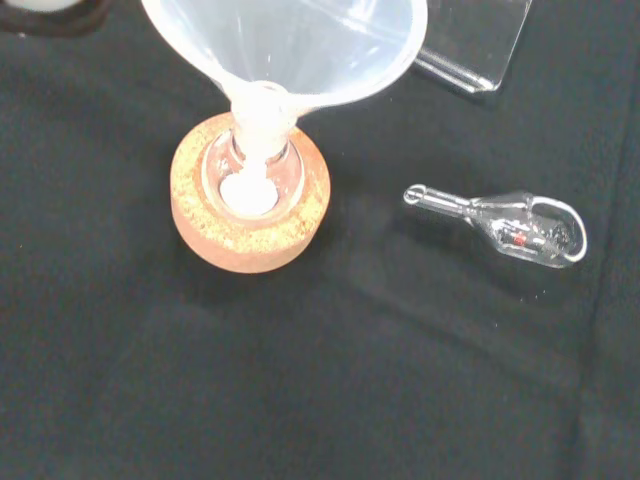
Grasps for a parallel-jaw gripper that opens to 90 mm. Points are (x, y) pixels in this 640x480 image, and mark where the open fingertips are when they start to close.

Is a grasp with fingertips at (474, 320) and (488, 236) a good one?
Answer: No

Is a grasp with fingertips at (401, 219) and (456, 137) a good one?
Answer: No

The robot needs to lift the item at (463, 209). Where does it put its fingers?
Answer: [[486, 258], [497, 185]]

